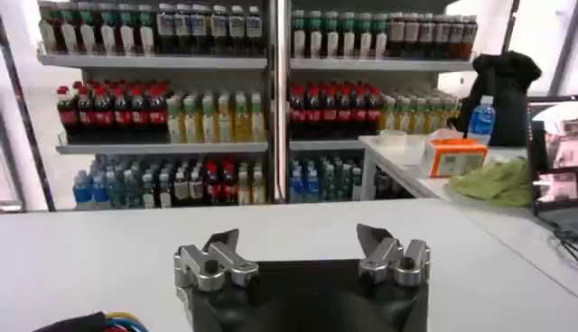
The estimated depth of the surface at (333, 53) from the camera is 4 ft.
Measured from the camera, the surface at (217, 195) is 5 ft away.
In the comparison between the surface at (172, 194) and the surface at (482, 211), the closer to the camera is the surface at (482, 211).
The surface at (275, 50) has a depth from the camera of 4 ft.
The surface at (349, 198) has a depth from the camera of 5 ft.
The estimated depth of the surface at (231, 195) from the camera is 5 ft.
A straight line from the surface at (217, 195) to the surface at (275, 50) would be 2 ft long.
